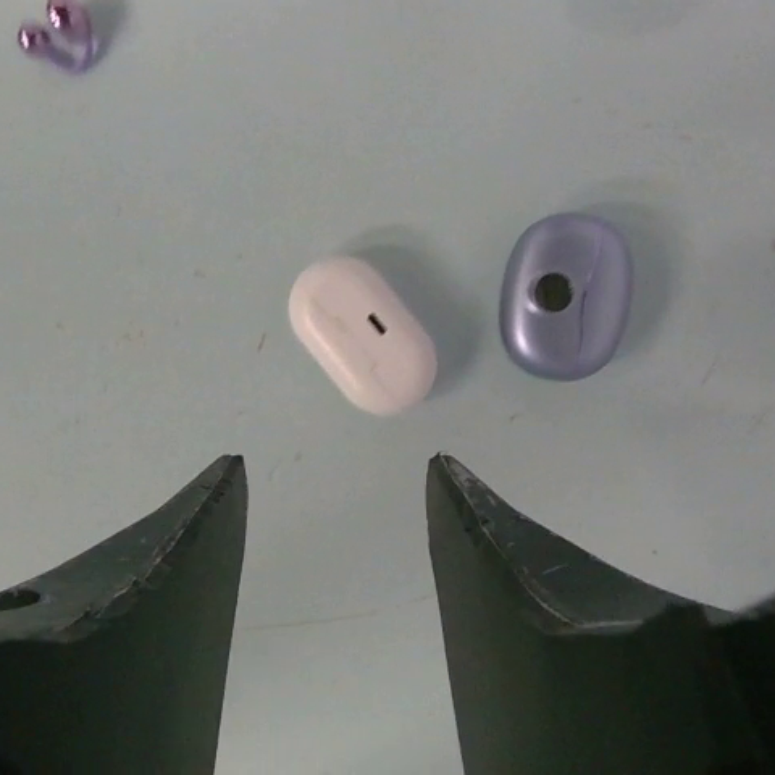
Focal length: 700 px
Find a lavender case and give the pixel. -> x=565, y=296
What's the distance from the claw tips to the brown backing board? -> I don't see the brown backing board anywhere in the frame.
